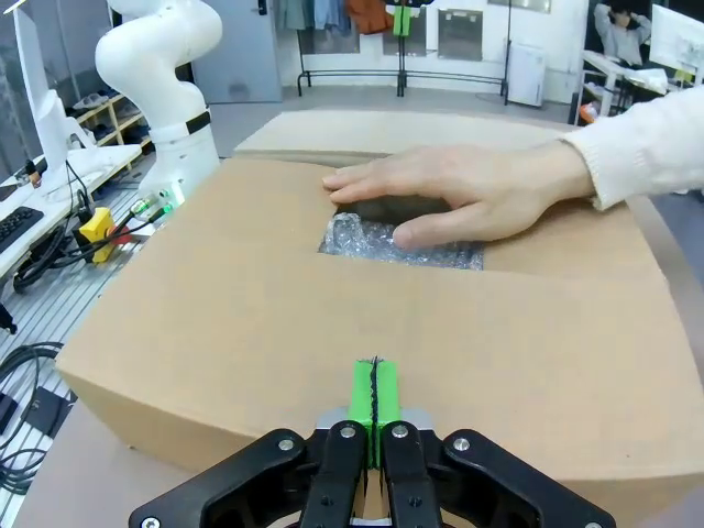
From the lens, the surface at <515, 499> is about 0.075 m away.
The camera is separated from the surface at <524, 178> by 0.237 m.
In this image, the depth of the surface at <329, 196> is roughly 0.281 m.
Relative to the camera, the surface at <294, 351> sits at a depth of 0.175 m.
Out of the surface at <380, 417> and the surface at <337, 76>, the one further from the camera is the surface at <337, 76>.
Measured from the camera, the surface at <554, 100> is 3.482 m away.
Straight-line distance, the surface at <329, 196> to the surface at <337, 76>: 3.962 m.
